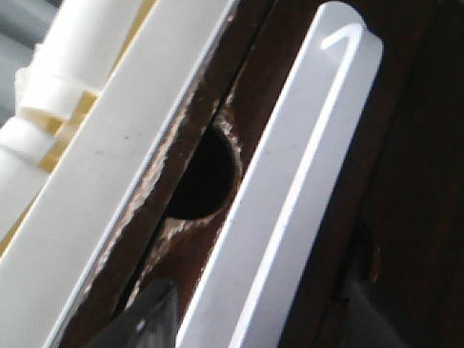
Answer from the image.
jaw tip to the long white strip handle at 280,217 distance: 44 millimetres
